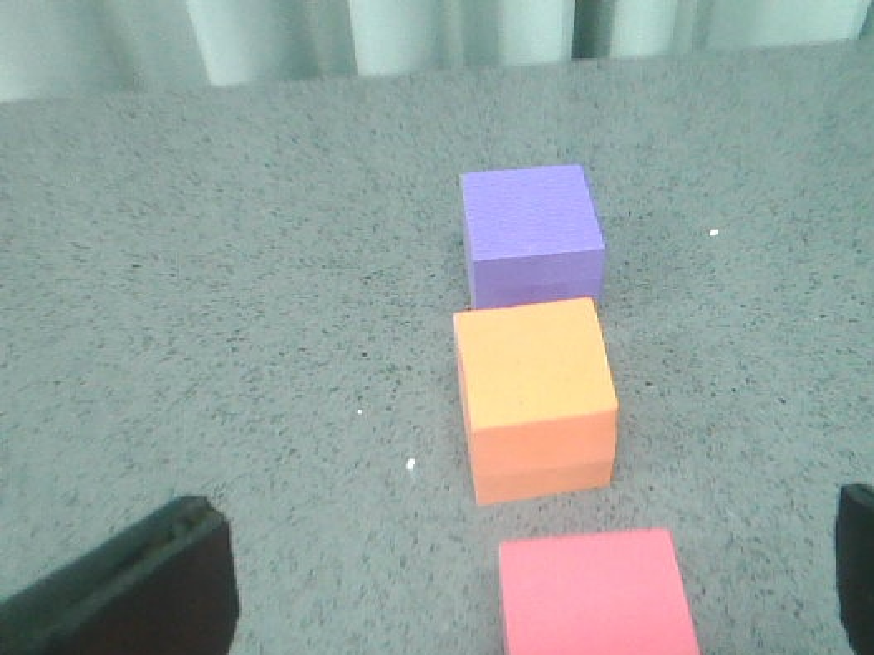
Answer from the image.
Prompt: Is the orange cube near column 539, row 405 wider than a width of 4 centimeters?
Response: Yep

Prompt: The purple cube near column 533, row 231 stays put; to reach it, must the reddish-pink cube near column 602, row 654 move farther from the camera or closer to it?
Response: Farther

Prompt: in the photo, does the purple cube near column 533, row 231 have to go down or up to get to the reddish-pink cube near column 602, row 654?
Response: Down

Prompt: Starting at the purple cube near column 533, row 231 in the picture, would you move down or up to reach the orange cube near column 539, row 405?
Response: Down

